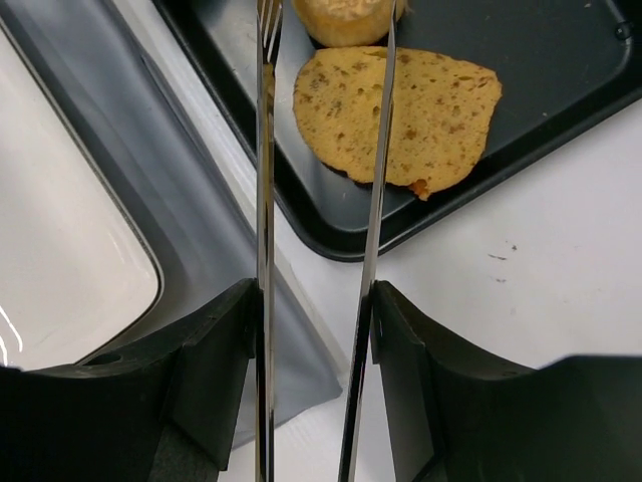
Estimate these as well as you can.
The white plate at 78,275 within 30 centimetres of the fingers' ends? Reply YES or NO. -> YES.
How far am I from the black tray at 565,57, measured at the fingertips? Tell me briefly. -> I estimate 20.8 centimetres.
Determine the axial distance between the fingertips and the slice at 335,22. Tell me briefly. -> I'd say 14.1 centimetres.
Determine whether the gripper is lined up with the slice at 335,22 to a tolerance of 2 centimetres. Reply YES or NO. -> NO.
